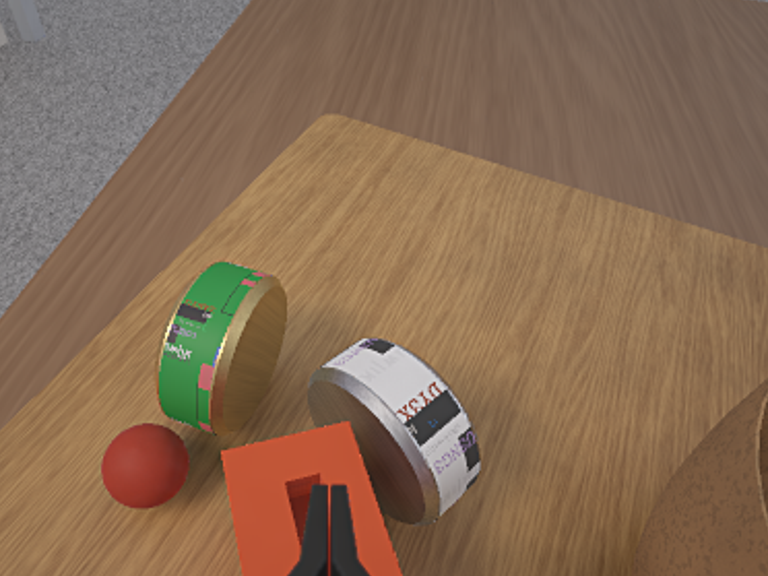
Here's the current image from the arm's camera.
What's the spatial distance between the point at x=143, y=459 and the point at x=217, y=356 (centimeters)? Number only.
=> 6
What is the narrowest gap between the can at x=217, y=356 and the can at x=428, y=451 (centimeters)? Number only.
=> 3
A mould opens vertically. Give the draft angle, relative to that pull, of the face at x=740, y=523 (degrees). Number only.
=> 0
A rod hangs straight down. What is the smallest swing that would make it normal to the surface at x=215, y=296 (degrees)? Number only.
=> 2
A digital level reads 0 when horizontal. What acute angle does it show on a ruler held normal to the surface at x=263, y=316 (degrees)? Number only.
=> 1
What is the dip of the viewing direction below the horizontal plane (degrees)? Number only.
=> 46
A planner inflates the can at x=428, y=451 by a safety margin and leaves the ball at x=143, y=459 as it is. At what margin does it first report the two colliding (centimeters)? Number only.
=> 6
